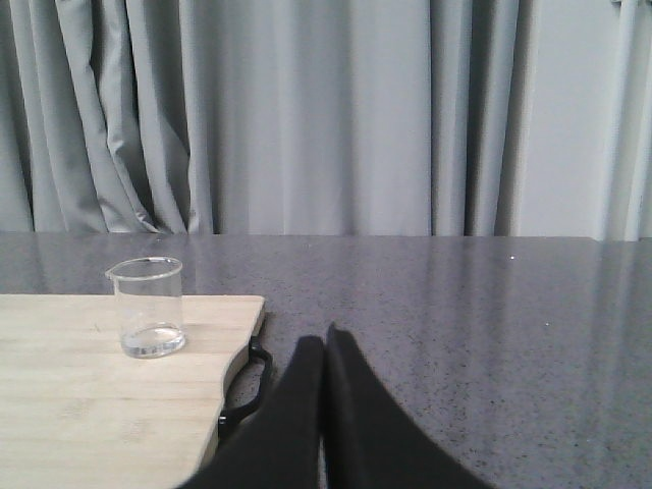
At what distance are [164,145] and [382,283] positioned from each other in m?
0.41

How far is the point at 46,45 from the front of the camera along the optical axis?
0.72 metres

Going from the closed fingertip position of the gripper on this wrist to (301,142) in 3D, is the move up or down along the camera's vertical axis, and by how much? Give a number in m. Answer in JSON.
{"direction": "up", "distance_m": 0.170}

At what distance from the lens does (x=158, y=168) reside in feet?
2.48

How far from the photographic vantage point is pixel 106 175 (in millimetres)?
770

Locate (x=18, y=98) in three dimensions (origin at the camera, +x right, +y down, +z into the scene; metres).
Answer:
(-0.483, -0.210, 0.782)

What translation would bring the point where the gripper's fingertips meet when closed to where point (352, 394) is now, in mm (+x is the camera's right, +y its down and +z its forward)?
(3, -4, -32)

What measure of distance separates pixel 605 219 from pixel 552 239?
8.4 centimetres

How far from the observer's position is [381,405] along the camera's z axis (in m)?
0.08

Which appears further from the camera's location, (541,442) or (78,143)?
(78,143)

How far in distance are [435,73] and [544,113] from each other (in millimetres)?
171

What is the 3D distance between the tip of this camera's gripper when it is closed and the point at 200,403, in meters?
0.20

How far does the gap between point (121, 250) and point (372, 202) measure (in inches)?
14.79

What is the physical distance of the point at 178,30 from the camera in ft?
2.42

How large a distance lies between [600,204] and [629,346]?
1.331 ft

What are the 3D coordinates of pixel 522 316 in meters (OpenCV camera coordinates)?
(0.181, 0.078, 0.470)

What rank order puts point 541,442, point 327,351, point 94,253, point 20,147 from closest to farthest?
point 327,351, point 541,442, point 94,253, point 20,147

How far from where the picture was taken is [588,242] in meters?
0.74

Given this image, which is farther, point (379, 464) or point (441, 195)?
point (441, 195)

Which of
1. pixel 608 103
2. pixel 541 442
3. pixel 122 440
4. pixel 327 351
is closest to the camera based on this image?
pixel 327 351

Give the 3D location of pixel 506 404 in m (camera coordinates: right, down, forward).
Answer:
(0.116, 0.112, 0.328)

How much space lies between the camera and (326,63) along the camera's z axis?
2.437 ft

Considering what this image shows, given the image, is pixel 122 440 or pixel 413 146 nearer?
pixel 122 440

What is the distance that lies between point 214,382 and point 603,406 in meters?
0.25

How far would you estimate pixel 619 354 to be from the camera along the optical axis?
0.40 m

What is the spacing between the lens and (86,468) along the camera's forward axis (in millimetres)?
242

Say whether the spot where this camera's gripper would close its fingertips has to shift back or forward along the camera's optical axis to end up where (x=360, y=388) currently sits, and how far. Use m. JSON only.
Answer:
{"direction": "back", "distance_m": 0.030}
